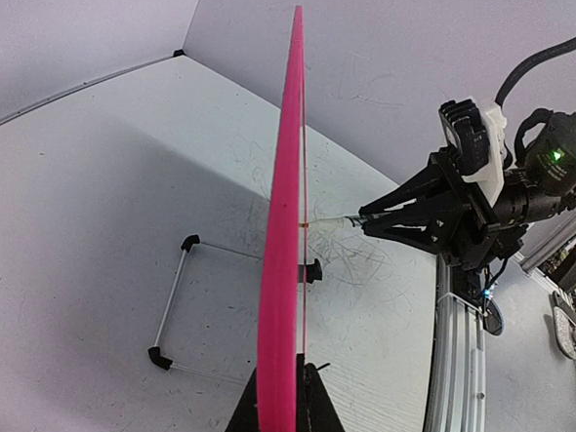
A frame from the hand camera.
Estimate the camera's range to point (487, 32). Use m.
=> 0.50 metres
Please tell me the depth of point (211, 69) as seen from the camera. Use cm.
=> 72 centimetres
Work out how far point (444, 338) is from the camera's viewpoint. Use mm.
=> 442 millimetres
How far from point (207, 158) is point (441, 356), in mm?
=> 462 millimetres
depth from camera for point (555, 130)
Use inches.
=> 8 inches
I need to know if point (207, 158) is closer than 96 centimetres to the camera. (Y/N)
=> Y
